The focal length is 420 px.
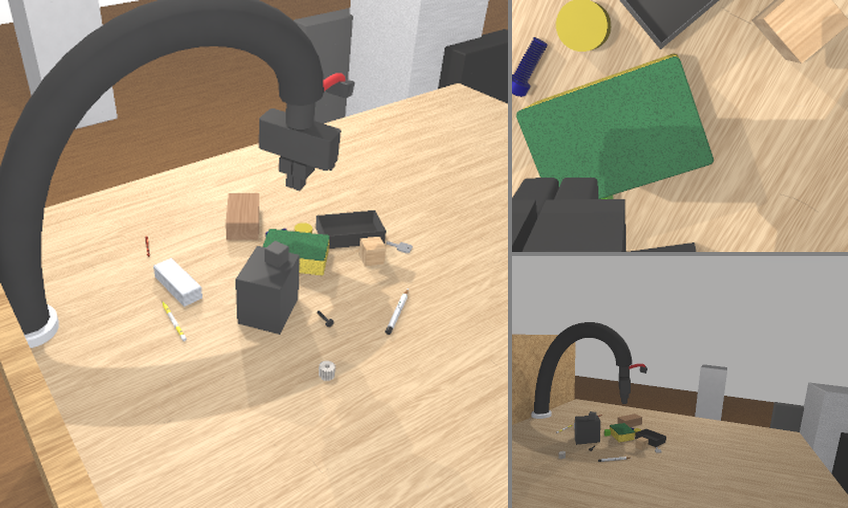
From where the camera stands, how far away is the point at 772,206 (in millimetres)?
326

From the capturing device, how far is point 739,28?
29.5cm

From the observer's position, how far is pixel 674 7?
0.287 meters

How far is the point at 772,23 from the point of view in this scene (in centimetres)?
25.9

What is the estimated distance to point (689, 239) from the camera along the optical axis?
0.330 m

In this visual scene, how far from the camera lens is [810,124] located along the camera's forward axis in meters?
0.312

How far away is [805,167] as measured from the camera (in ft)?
1.049

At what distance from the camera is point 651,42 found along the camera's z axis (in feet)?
0.967

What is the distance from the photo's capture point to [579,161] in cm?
27.2
